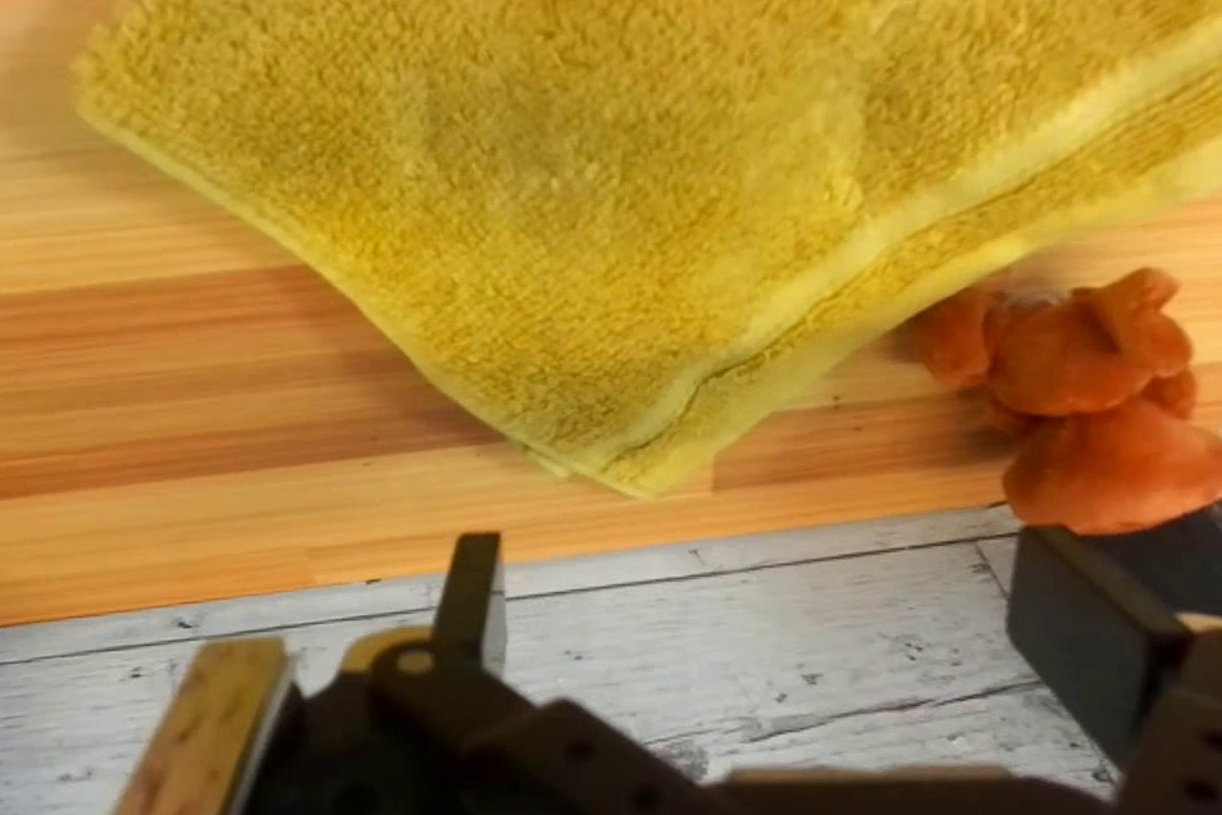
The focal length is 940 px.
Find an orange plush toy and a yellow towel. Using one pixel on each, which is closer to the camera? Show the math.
Orange plush toy: pixel (1077, 363), depth ≈ 21.9 cm
Yellow towel: pixel (634, 196), depth ≈ 19.1 cm
Compare the depths: 19.1 < 21.9
Closer: yellow towel
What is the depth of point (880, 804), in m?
0.09
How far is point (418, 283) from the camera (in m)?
0.20
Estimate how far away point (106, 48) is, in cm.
16.7
